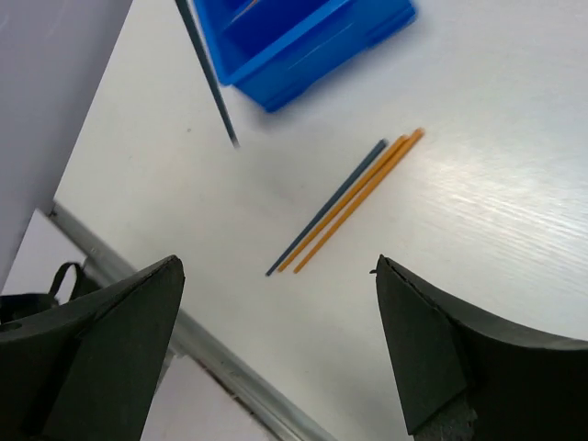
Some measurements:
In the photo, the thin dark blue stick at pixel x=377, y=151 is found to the right of the gripper.
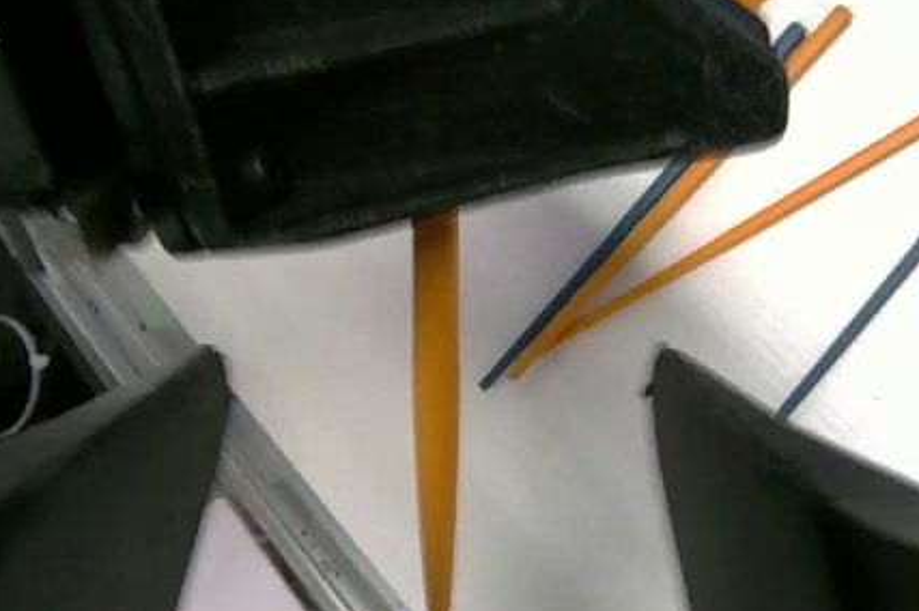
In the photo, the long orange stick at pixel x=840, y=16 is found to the right of the gripper.
